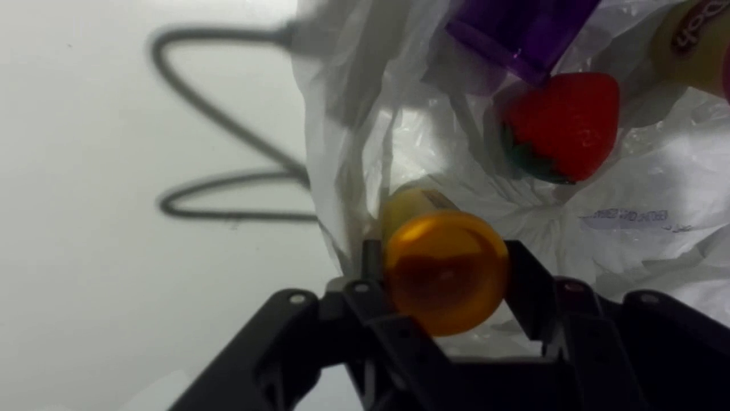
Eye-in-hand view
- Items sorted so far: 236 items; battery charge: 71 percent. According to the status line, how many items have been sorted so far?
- 236 items
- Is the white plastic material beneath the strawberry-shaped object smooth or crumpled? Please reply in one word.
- Crumpled
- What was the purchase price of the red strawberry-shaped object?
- The photo cannot show its price.
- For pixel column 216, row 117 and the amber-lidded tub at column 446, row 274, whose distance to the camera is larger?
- Pixel column 216, row 117.
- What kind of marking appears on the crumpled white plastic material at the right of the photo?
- Small, faint printed text
